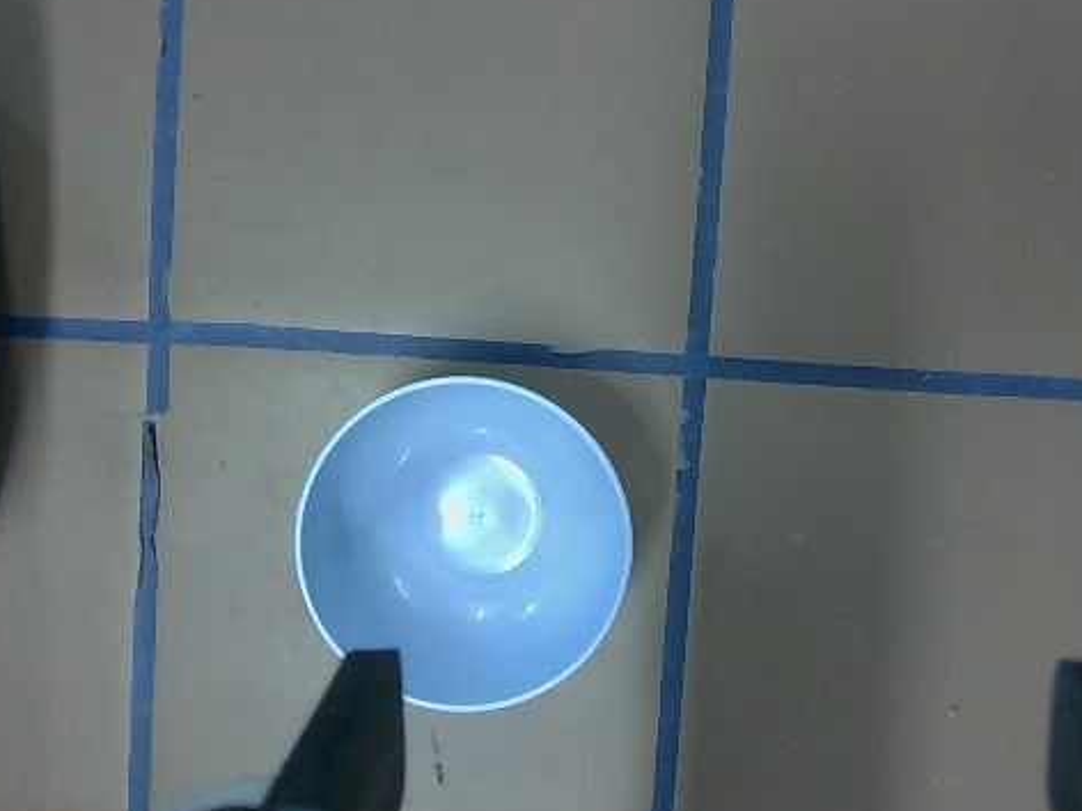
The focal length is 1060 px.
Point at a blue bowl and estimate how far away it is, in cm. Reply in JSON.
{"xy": [461, 521], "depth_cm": 47.6}
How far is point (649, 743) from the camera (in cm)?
48.7
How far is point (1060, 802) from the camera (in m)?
0.143
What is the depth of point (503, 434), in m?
0.463
